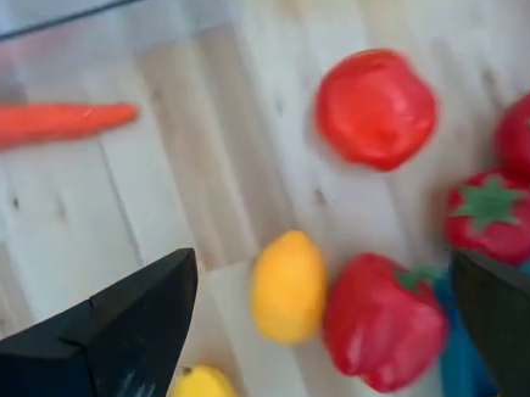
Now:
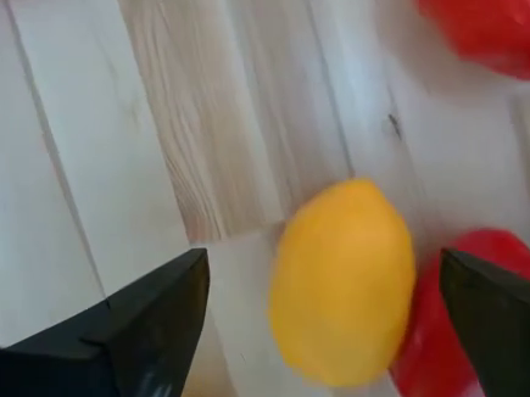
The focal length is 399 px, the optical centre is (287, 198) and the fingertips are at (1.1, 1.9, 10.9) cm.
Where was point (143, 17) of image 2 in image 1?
[174, 146]
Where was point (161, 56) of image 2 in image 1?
[184, 166]
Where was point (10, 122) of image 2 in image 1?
[102, 207]
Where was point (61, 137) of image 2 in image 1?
[130, 213]
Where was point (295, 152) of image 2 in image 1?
[262, 216]
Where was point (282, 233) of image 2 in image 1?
[255, 263]
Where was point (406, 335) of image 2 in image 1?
[324, 314]
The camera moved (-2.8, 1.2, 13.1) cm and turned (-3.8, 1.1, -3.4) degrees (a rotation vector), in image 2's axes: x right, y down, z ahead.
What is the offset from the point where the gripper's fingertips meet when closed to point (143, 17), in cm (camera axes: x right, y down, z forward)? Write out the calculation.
Same point in image 1: (174, 146)
Lens distortion: small
Corrected for the turn = (174, 146) rotated by (3.8, -1.1, 3.4) degrees = (168, 111)
Disparity in y = 111 - 17 = 94 px
Pixels from centre = 111 - 198 = -87 px
Depth = (focal length * move down - pixels from centre * move ahead) / disparity = (399 * 1.2 - (-87) * 13.1) / 94 = (478.8 - (-1139.7)) / 94 = 1618.5 / 94 = 17.2 cm
Right of the camera = (x - centre x) * depth / focal length = (143 - 287) * 17.2 / 399 = -6.2 cm
Down from the camera = (y - centre y) * depth / focal length = (17 - 198) * 17.2 / 399 = -7.8 cm
From the fingertips = (right, down, depth) - fingertips = (-6.2, -7.8, 17.2) - (1.1, 1.9, 10.9) = (-7.3, -9.7, 6.3) cm
Is that point where the fingertips would close? no
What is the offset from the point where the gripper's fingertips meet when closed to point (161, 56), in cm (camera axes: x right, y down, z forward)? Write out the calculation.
Same point in image 1: (184, 166)
Lens distortion: small
Corrected for the turn = (184, 166) rotated by (3.8, -1.1, 3.4) degrees = (178, 133)
Disparity in y = 133 - 56 = 77 px
Pixels from centre = 133 - 198 = -65 px
Depth = (focal length * move down - pixels from centre * move ahead) / disparity = (399 * 1.2 - (-65) * 13.1) / 77 = (478.8 - (-851.5)) / 77 = 1330.3 / 77 = 17.3 cm
Right of the camera = (x - centre x) * depth / focal length = (161 - 287) * 17.3 / 399 = -5.5 cm
Down from the camera = (y - centre y) * depth / focal length = (56 - 198) * 17.3 / 399 = -6.2 cm
From the fingertips = (right, down, depth) - fingertips = (-5.5, -6.2, 17.3) - (1.1, 1.9, 10.9) = (-6.6, -8.1, 6.4) cm
Is that point where the fingertips would close? no
